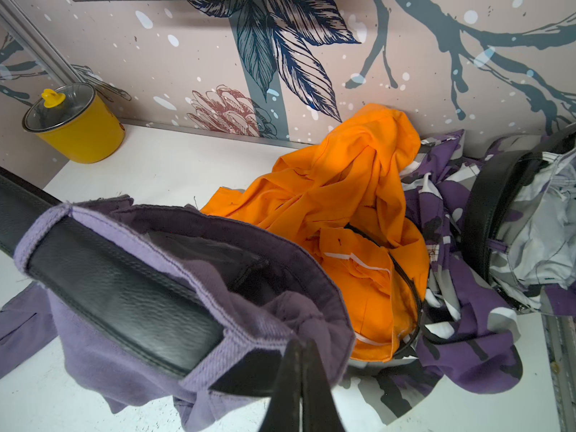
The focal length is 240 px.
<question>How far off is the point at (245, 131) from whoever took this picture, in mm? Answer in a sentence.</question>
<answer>From the lens, the point at (245, 131) is about 685 millimetres away.</answer>
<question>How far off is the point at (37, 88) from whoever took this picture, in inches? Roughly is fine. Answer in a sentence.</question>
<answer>In this image, the depth of the point at (37, 88) is roughly 27 inches.</answer>
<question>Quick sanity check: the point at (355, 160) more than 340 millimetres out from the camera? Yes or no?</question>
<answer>yes</answer>
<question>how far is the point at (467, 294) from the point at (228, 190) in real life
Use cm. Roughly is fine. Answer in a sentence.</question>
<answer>The actual distance between the point at (228, 190) and the point at (467, 294) is close to 47 centimetres.</answer>
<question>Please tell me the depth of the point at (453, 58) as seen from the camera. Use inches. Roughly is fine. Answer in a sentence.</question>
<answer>The distance between the lens and the point at (453, 58) is 15 inches.</answer>
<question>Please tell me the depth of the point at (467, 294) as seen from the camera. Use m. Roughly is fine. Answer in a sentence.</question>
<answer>From the lens, the point at (467, 294) is about 0.30 metres away.</answer>
